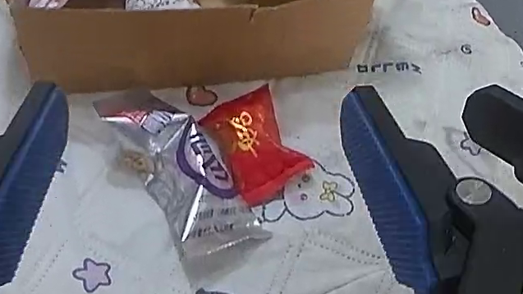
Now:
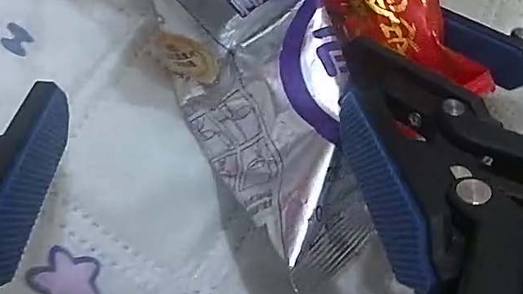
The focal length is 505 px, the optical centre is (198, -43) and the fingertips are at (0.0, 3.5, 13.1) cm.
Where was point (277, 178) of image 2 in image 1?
[180, 205]
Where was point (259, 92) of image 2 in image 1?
[171, 169]
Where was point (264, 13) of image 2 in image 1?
[166, 133]
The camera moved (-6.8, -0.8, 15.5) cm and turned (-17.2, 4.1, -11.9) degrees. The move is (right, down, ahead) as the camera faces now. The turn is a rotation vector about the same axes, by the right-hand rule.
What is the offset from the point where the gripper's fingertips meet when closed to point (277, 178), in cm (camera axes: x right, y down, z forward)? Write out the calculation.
Same point in image 1: (180, 205)
Lens distortion: too large to triangulate
Depth by eye: about 12.0 cm
Right of the camera: about 2.0 cm
Down from the camera: about 5.7 cm
From the fingertips = (right, down, depth) - fingertips = (2.0, 5.7, 12.0) - (0.0, 3.5, 13.1) = (2.0, 2.2, -1.1) cm
If I closed now, would that point be between the fingertips? no
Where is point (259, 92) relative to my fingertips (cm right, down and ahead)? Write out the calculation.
Same point in image 1: (171, 169)
Lens distortion: too large to triangulate
Depth by eye: about 13.0 cm
Right of the camera = (x - centre x) * depth / focal length = (259 - 198) * 13.0 / 505 = 1.6 cm
Down from the camera = (y - centre y) * depth / focal length = (92 - (-43)) * 13.0 / 505 = 3.5 cm
From the fingertips = (right, down, depth) - fingertips = (1.6, 3.5, 13.0) - (0.0, 3.5, 13.1) = (1.6, 0.0, -0.1) cm
If I closed now, would that point be between the fingertips? yes
